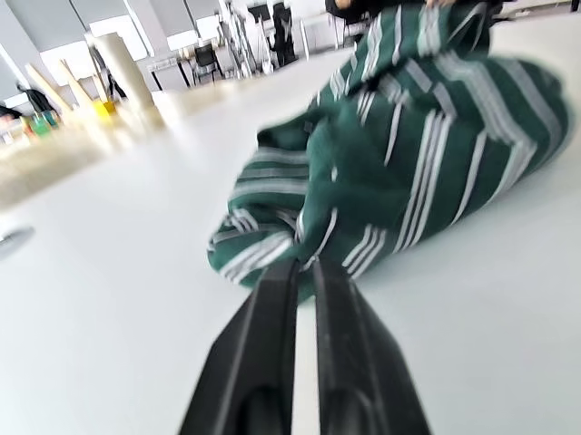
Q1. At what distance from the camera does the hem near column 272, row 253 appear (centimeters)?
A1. The hem near column 272, row 253 sits about 12.8 centimeters away.

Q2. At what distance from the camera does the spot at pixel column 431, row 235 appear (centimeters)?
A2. The spot at pixel column 431, row 235 sits about 14.7 centimeters away.

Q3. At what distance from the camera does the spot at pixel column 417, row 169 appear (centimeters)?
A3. The spot at pixel column 417, row 169 sits about 13.6 centimeters away.

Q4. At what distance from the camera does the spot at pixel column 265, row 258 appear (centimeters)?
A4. The spot at pixel column 265, row 258 sits about 12.8 centimeters away.

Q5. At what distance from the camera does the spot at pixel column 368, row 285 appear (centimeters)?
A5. The spot at pixel column 368, row 285 sits about 13.8 centimeters away.

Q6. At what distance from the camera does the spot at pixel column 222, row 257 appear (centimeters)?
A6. The spot at pixel column 222, row 257 sits about 13.5 centimeters away.

